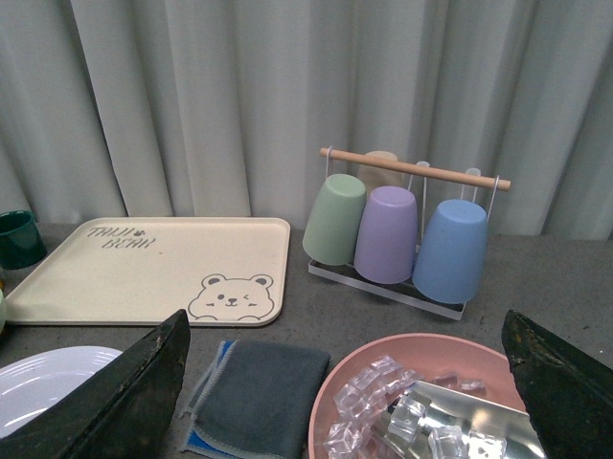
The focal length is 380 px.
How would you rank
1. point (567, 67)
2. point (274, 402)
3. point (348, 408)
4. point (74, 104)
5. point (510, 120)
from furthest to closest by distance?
point (510, 120), point (74, 104), point (567, 67), point (274, 402), point (348, 408)

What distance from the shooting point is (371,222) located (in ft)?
1.498

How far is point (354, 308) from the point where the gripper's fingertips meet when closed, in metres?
0.431

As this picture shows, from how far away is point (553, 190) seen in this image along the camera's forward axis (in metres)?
0.650

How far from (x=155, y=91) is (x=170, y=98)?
0.085 feet

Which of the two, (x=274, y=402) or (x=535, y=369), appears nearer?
(x=535, y=369)

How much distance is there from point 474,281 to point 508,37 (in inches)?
13.87

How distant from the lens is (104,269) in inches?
23.41

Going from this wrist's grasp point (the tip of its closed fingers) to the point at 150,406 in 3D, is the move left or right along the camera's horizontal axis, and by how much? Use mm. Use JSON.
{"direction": "left", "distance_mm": 41}

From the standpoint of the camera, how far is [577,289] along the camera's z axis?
21.86 inches

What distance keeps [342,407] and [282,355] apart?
13.2 cm

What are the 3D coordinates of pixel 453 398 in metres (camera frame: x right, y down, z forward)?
(0.116, 0.130, 0.300)

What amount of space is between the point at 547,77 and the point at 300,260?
0.472 metres

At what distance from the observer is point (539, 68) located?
0.577 meters

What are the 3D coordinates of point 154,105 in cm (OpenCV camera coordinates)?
(-24.8, -20.9, 61.7)

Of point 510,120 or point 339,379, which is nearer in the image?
point 339,379

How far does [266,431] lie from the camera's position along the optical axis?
35.2cm

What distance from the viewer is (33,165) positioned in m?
0.668

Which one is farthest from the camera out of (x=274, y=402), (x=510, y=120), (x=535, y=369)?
(x=510, y=120)

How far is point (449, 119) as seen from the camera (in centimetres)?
63.0

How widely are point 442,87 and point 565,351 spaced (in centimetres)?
61.3

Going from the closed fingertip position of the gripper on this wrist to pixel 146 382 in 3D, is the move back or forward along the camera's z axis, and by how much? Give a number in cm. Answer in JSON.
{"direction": "back", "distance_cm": 2.3}

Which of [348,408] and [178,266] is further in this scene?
[178,266]

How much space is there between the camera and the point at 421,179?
0.546 meters

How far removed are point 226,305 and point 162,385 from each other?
44.9cm

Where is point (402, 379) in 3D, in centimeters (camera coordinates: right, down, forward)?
(8.2, 12.4, 32.4)

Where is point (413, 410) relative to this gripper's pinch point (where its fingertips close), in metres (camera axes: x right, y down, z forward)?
(0.075, 0.115, 0.195)
